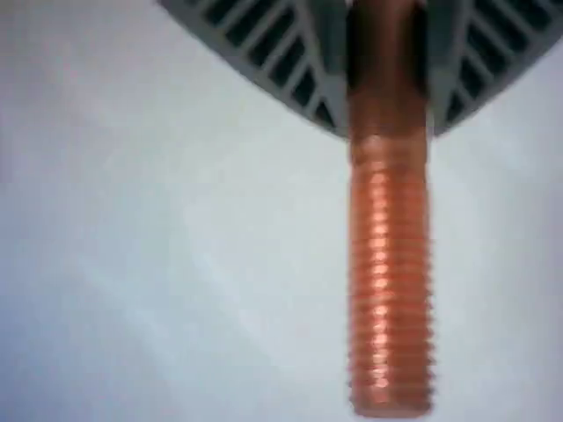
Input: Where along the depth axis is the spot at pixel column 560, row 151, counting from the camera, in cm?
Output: It's about 17.7 cm away.
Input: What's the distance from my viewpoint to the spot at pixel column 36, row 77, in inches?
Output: 6.3 in from the camera.
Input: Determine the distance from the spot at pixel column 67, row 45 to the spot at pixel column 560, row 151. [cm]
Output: Close to 21.1 cm.
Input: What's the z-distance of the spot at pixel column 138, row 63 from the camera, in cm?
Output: It's 15.8 cm away.
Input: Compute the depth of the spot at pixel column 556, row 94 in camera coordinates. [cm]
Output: That's 16.6 cm.
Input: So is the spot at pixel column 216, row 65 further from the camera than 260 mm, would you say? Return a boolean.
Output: False
